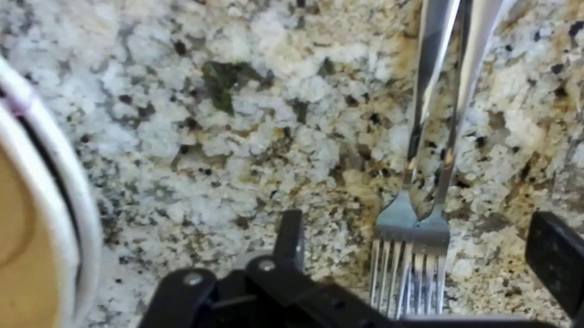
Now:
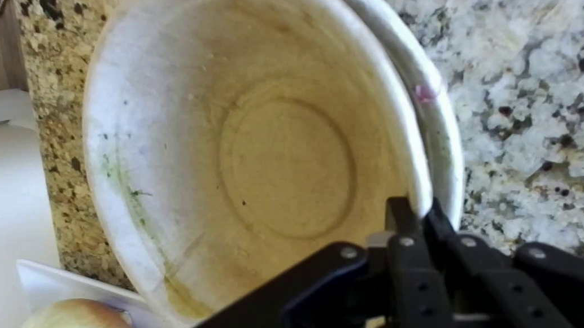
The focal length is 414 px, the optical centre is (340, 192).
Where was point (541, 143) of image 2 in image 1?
[170, 127]
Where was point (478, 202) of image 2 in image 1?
[135, 192]
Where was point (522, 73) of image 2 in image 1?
[127, 60]
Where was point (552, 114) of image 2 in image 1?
[170, 99]
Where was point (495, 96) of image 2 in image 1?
[110, 85]
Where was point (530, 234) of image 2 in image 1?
[193, 214]
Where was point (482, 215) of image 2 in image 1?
[144, 205]
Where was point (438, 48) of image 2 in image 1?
[31, 37]
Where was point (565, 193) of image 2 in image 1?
[208, 172]
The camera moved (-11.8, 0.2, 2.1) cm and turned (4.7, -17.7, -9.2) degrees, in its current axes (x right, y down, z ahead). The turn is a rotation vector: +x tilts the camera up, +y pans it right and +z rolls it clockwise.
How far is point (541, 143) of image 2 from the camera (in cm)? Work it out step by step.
Match in image 1: (170, 127)
Lens distortion: small
With the camera's turn undone = (170, 127) rotated by (-4.7, 17.7, 9.2) degrees = (316, 150)
Disparity in x = 316 - 541 = -225 px
Pixels from centre = 316 - 340 = -24 px
Depth = (focal length * move right - pixels from centre * move ahead) / disparity = (414 * (-11.8) - (-24) * 2.1) / (-225) = (-4885.2 - (-50.4)) / (-225) = -4834.8 / (-225) = 21.5 cm
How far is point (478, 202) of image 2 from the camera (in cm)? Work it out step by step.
Match in image 1: (135, 192)
Lens distortion: small
With the camera's turn undone = (135, 192) rotated by (-4.7, 17.7, 9.2) degrees = (276, 204)
Disparity in x = 276 - 478 = -202 px
Pixels from centre = 276 - 340 = -64 px
Depth = (focal length * move right - pixels from centre * move ahead) / disparity = (414 * (-11.8) - (-64) * 2.1) / (-202) = (-4885.2 - (-134.4)) / (-202) = -4750.8 / (-202) = 23.5 cm
